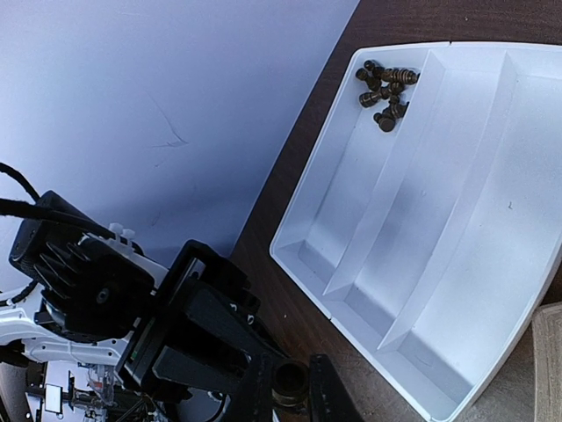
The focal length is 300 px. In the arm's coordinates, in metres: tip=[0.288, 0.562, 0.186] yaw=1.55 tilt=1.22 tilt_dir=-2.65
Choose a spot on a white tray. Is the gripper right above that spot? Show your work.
White tray: at (418, 232)
Spot straight below the gripper: (467, 348)
Offset right in the image ≈ -0.022 m
Offset up in the image ≈ 0.105 m
Image right, in the arm's axes = (cos(yaw), sin(yaw)) = (cos(1.55), sin(1.55)) = (0.021, 1.000)
Image up, in the arm's axes = (-sin(yaw), cos(yaw)) = (-1.000, 0.021)
Move = offset right × image right + offset up × image up = -0.022 × (0.021, 1.000) + 0.105 × (-1.000, 0.021) = (-0.105, -0.020) m
New position = tip + move = (0.288, 0.562) + (-0.105, -0.020) = (0.183, 0.542) m
Distance to move = √((-0.105)² + (-0.020)²) = 0.107 m
Lined up (within 0.02 m)? 0.107 ≥ 0.02, so no
